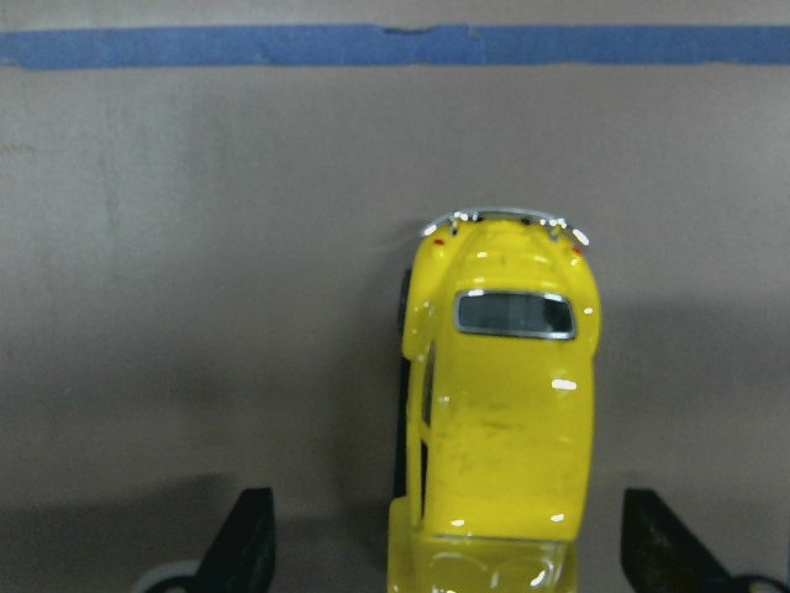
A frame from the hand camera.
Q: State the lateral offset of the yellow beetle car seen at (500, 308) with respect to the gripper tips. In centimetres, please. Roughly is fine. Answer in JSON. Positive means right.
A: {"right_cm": 1}
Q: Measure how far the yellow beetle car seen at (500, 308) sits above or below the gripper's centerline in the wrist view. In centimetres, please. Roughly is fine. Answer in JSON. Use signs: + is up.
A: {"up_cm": 6}
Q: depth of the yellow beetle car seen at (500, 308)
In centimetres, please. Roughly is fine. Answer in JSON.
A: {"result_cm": 13}
